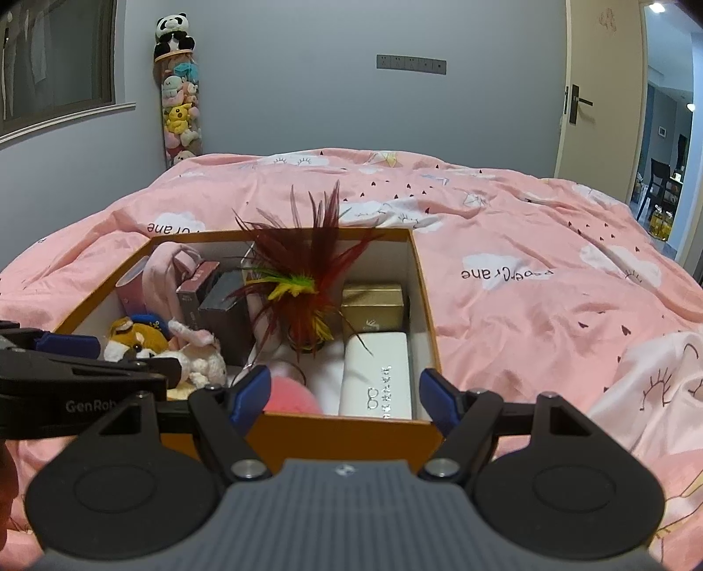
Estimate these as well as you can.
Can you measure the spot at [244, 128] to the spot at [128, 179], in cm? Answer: 82.3 cm
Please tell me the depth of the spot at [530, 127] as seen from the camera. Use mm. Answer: 1652 mm
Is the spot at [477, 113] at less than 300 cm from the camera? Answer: yes
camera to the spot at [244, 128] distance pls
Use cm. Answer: 189.7 cm
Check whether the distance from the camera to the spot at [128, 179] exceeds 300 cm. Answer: no
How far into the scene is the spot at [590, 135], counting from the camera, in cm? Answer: 145.1 cm
